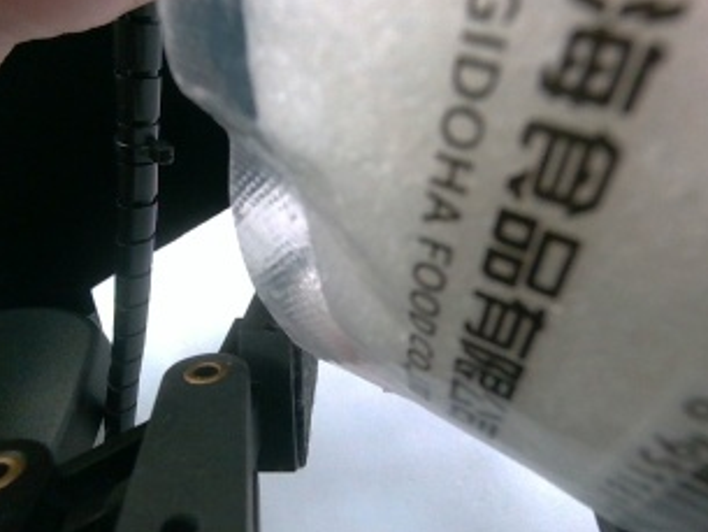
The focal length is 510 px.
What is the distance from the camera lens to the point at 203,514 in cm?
6.2

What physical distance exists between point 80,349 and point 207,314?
109mm

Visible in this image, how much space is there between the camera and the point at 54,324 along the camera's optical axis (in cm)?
19.0

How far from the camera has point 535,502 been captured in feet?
0.60

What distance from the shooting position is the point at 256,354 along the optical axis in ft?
0.32

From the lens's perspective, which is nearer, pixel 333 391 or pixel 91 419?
pixel 91 419

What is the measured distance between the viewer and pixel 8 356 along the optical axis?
181 millimetres

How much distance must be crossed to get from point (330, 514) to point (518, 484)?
7.4cm

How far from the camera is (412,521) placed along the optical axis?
18.9 cm

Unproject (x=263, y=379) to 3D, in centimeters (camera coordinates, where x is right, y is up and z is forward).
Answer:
(-1.7, -2.2, 9.7)

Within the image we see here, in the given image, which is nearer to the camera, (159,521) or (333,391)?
(159,521)

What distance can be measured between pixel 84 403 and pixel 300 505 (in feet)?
0.30

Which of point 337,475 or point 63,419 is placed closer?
point 63,419

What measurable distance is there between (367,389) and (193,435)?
164 mm

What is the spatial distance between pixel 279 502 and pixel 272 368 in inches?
5.38

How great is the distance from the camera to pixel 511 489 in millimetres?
187

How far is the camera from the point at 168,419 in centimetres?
7.7

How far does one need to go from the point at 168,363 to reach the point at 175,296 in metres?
0.05

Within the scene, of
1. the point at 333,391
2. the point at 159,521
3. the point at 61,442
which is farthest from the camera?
the point at 333,391

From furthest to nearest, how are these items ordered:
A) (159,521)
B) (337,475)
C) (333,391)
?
(333,391) > (337,475) > (159,521)

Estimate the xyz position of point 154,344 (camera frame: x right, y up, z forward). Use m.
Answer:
(-0.112, -0.044, 0.285)

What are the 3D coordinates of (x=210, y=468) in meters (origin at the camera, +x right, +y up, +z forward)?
(-0.019, -0.027, 0.068)

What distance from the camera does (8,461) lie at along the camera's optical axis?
0.236 feet
